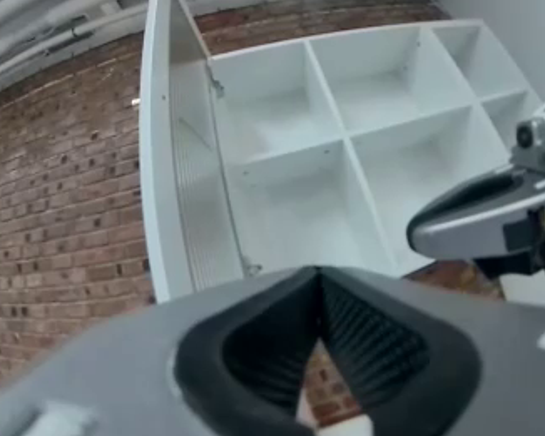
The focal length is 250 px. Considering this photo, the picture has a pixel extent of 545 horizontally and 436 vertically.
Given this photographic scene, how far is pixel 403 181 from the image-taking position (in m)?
0.730

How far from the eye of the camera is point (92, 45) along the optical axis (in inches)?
39.52

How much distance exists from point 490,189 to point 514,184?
26 millimetres

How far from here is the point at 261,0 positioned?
3.101ft

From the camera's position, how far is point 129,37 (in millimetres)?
987

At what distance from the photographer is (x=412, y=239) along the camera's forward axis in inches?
6.56

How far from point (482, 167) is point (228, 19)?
1.224 metres

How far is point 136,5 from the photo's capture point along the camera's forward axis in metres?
0.840

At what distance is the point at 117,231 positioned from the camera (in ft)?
2.862

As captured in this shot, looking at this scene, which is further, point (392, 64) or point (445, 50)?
point (392, 64)

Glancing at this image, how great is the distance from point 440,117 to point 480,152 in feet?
0.529

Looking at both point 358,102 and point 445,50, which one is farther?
point 358,102

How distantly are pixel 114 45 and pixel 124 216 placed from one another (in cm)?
88.5

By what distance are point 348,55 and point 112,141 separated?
0.953 metres

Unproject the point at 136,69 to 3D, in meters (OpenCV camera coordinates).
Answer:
(-0.645, -0.630, 0.952)

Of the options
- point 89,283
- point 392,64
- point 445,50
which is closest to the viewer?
point 445,50

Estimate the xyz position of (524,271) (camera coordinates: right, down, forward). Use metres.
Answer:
(0.194, 0.058, 0.150)

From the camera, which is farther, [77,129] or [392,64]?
[77,129]

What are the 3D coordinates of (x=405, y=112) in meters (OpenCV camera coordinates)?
(0.466, -0.351, 0.750)

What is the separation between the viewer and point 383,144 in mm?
641

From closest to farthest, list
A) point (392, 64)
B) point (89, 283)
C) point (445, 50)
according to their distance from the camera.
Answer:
point (445, 50) → point (392, 64) → point (89, 283)

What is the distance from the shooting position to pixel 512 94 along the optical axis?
1.639ft

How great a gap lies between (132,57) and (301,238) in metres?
1.115
